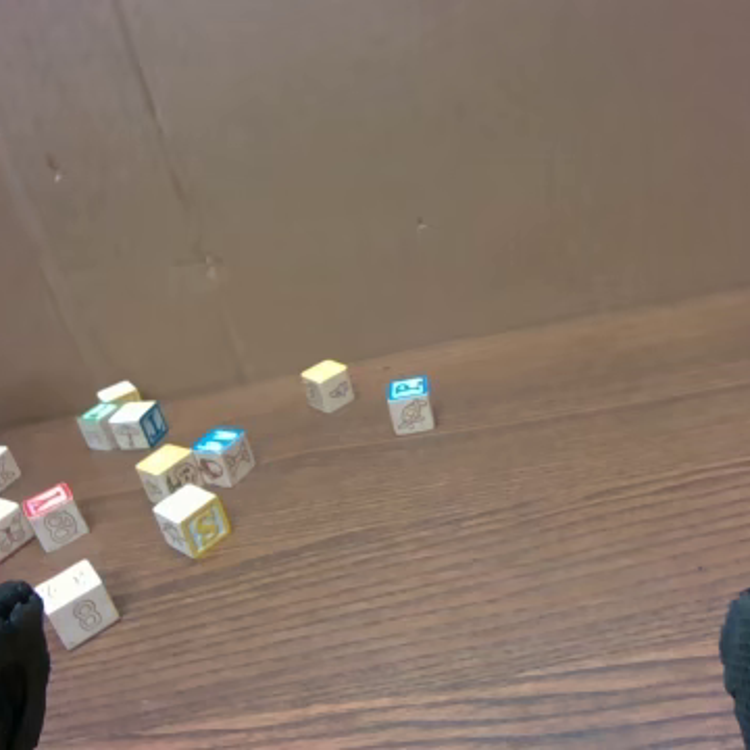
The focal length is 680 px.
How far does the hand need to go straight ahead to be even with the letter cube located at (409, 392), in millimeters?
363 mm or so.
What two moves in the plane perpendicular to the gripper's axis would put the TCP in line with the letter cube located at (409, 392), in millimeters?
You'd move 4 mm right and 143 mm down.
